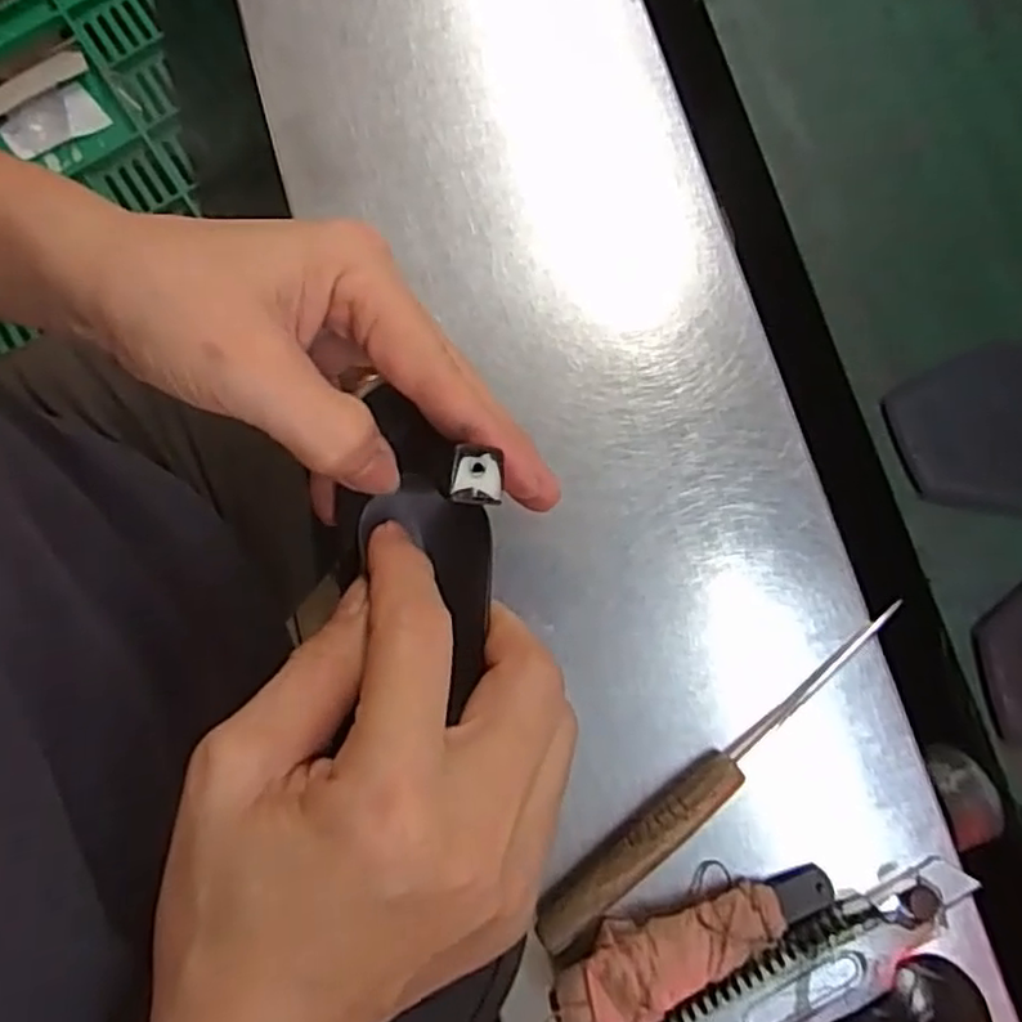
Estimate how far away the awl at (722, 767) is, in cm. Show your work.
Opposite edges: (539, 941), (899, 600)
Physical span ~ 20.2 cm
Span in the image = sqrt((899 - 539)**2 + (941 - 600)**2) = 496 px
Focal length ~ 820 px
Depth = focal length * physical span / span in the image = 820 * 20.2 / 496 = 33.4 cm
